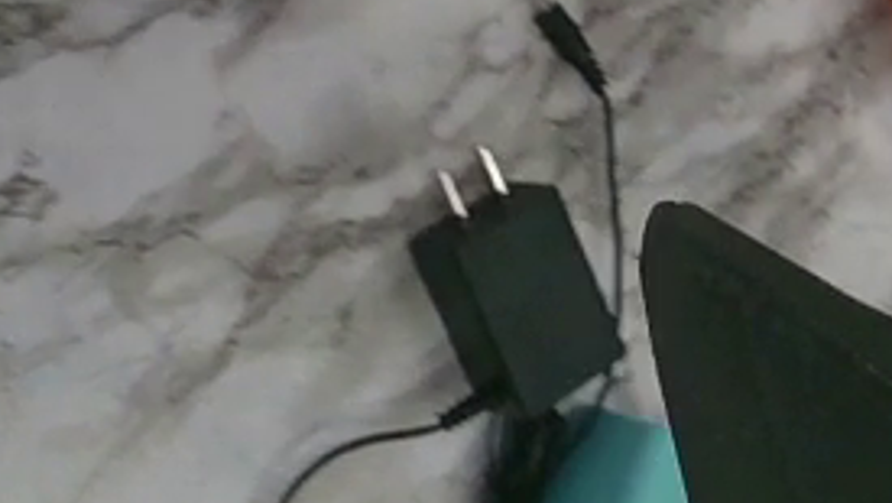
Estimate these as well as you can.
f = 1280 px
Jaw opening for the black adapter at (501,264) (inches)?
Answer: 1.5 in
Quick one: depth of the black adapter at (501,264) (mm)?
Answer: 309 mm
